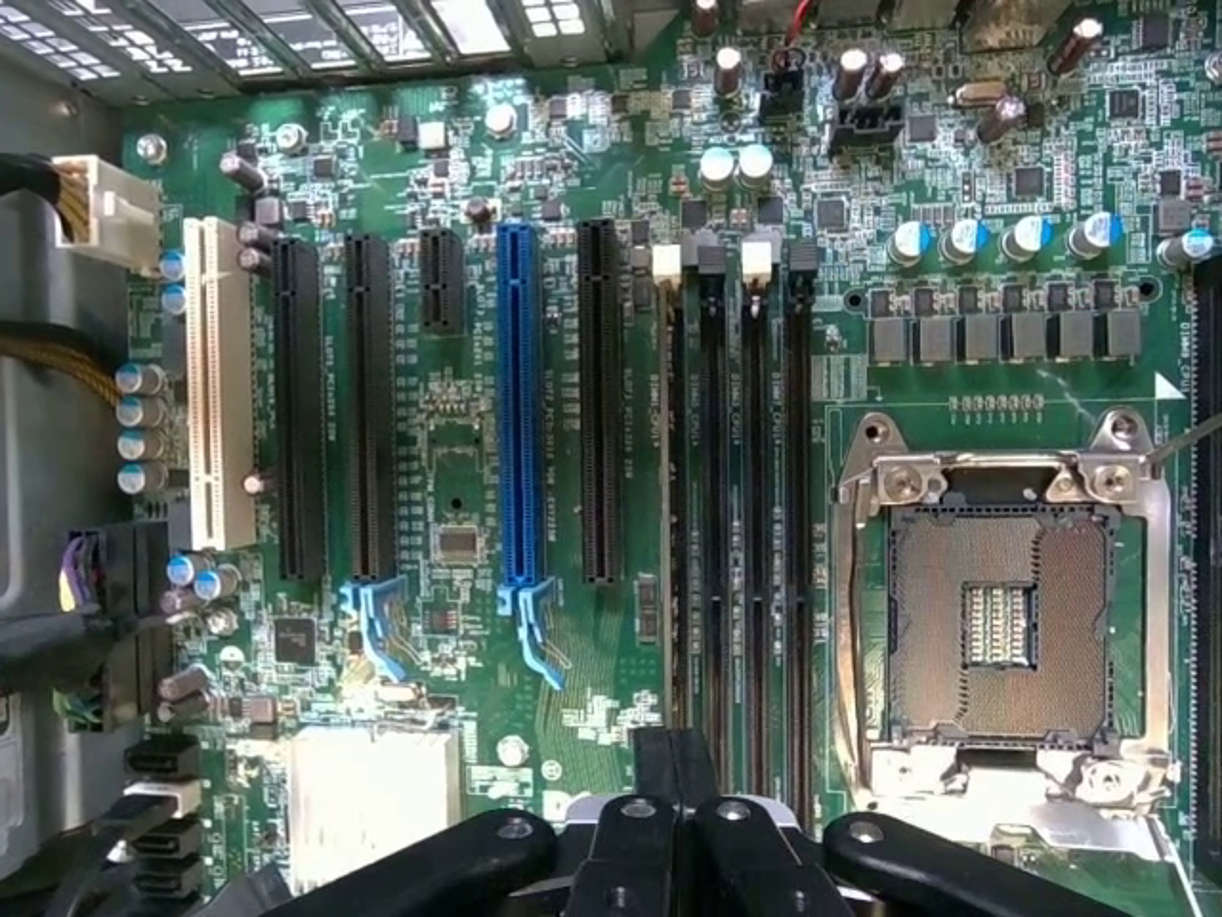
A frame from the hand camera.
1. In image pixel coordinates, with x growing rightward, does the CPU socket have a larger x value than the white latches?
Yes
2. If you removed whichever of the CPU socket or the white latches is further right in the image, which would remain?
The white latches
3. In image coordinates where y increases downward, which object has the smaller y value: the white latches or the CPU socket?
The white latches
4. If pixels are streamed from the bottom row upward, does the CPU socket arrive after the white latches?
No
